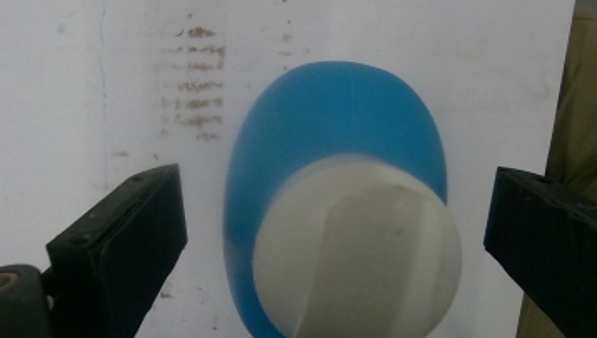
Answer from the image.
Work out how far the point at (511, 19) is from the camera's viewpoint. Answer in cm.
23.9 centimeters

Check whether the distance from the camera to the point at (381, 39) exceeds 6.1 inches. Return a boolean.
true

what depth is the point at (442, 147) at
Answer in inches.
9.8 inches

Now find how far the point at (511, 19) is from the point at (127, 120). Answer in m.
0.266 meters

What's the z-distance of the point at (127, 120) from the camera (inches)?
9.4 inches

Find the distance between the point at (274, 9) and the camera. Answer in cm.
23.2 centimeters

